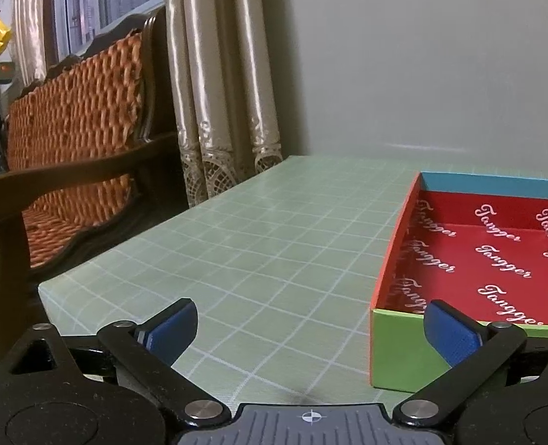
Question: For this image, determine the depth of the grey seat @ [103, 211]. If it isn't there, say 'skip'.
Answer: skip

Question: Find the box and give the pixel. If it isn't there, say 'skip'.
Answer: [514, 264]

Question: Quick one: depth of point [198, 284]?
Answer: 322 millimetres

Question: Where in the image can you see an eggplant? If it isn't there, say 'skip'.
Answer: skip

Question: Estimate how far from the lens the wooden bench @ [61, 170] is. If it isn't there, say 'skip'.
Answer: 589 millimetres

Question: What is the depth value of point [262, 247]?
Answer: 376 millimetres

